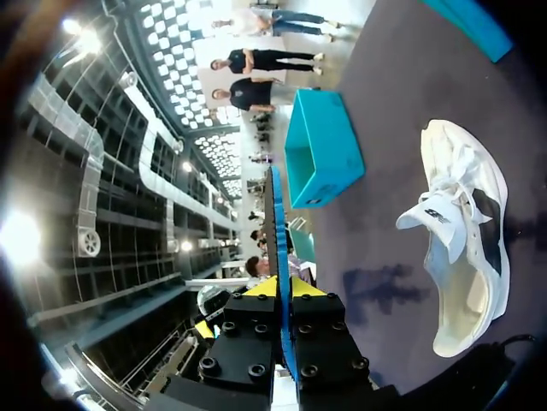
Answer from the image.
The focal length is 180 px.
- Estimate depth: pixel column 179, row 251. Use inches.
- 230.9in
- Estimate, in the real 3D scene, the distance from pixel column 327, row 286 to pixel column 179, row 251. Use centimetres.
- 673.2cm
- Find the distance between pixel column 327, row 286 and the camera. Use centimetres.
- 76.9cm
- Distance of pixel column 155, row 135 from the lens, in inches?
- 167.5in
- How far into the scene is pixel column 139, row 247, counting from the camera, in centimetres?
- 398.3cm
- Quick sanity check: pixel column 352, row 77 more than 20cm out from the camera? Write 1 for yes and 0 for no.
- 1
